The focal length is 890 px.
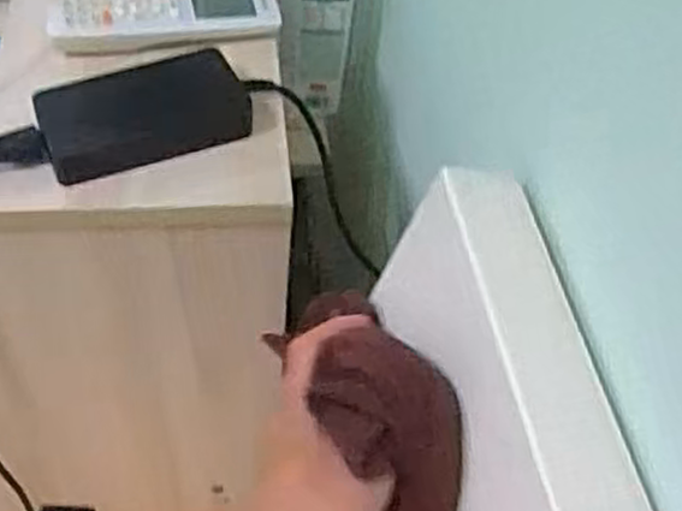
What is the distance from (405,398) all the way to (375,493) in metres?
0.04

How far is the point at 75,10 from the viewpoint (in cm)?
59.1

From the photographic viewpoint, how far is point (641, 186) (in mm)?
974

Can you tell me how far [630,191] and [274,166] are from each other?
1.748ft

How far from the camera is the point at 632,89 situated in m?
0.95

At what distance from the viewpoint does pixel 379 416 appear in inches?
15.60

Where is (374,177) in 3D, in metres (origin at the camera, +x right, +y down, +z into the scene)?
(0.027, -0.080, 0.944)

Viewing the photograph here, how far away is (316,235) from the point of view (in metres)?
0.88

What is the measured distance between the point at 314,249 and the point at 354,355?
0.47 m

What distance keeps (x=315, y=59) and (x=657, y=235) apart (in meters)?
0.39

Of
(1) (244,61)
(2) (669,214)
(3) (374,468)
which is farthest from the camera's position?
(2) (669,214)

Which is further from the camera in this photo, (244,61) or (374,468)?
(244,61)

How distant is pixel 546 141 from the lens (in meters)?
0.98

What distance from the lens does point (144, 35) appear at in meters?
0.60

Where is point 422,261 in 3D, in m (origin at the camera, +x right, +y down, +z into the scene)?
(0.039, 0.003, 0.504)

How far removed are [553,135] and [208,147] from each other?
0.53 metres

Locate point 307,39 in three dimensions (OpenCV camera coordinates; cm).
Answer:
(-3.4, -19.5, 81.4)

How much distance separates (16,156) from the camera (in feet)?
1.70

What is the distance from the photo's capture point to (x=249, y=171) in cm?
53.8

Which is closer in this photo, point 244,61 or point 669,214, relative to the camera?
point 244,61

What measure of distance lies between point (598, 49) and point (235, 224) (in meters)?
0.55

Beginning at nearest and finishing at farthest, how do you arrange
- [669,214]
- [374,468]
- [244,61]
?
[374,468], [244,61], [669,214]
